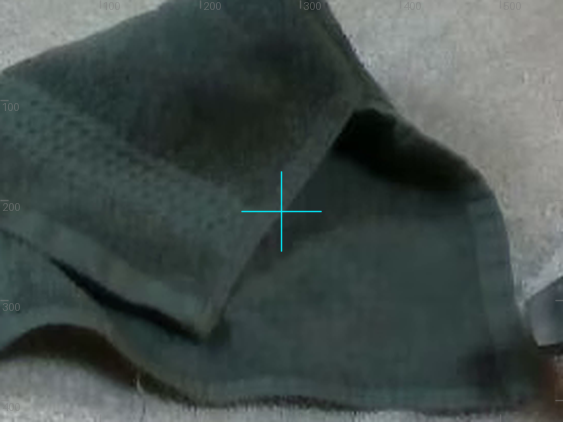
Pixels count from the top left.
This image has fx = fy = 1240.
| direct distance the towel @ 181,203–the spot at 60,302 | 6.1 cm |
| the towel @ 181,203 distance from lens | 48.2 cm |
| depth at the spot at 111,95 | 47.8 cm |
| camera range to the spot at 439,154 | 53.0 cm |
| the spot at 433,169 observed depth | 53.2 cm |
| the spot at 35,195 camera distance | 47.2 cm |
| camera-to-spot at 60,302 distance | 45.6 cm |
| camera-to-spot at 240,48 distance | 49.3 cm |
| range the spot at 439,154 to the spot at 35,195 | 17.1 cm |
